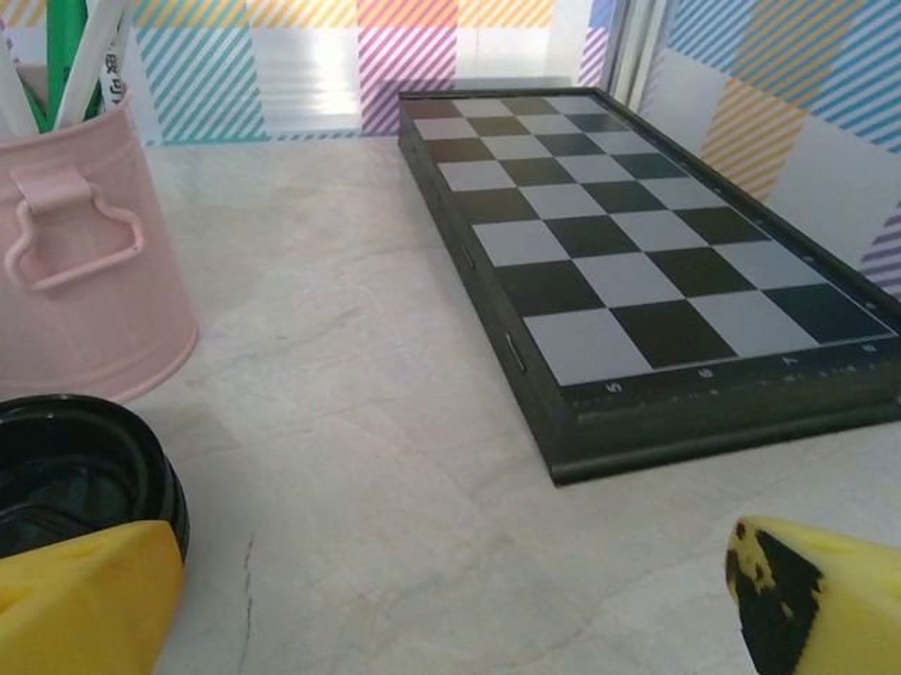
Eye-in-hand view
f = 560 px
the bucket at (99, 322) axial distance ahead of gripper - 127 mm.
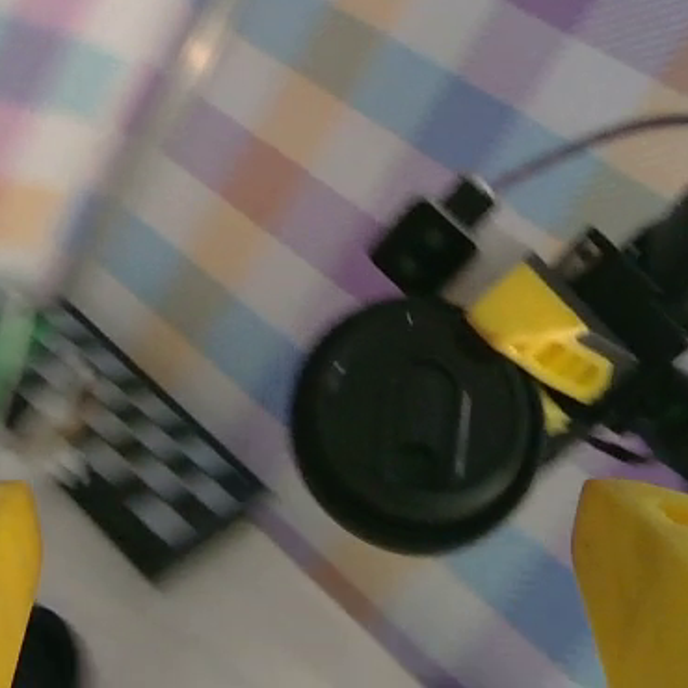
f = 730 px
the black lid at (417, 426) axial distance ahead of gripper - 116 mm.
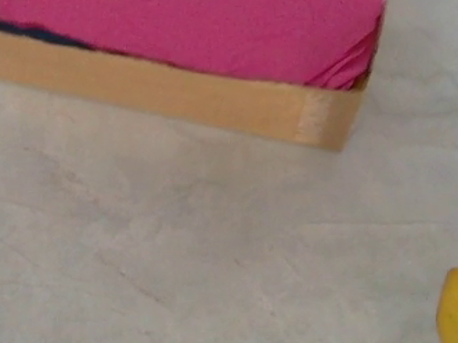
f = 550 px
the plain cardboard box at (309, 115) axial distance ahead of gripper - 159 mm.
